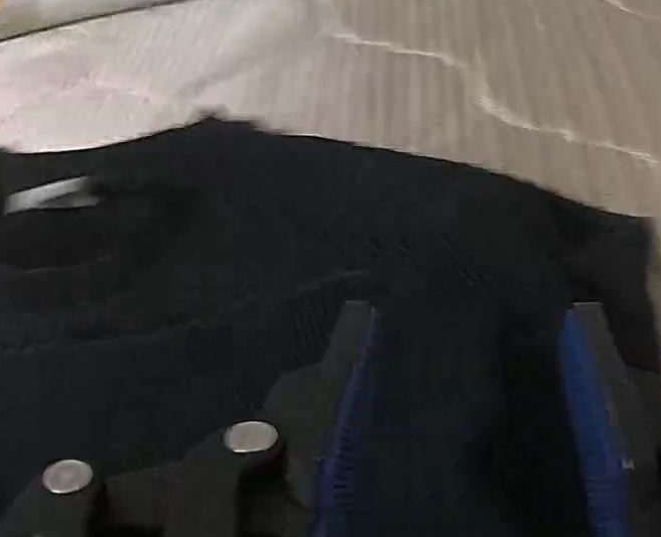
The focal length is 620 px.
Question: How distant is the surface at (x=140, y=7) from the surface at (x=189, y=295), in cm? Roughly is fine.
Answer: About 23 cm.

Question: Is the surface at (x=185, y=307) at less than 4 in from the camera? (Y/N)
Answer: N.

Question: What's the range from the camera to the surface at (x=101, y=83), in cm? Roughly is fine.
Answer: About 33 cm.

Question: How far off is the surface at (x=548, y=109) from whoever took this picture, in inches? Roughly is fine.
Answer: That's 10 in.

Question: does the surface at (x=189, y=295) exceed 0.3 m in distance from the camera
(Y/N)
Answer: N.

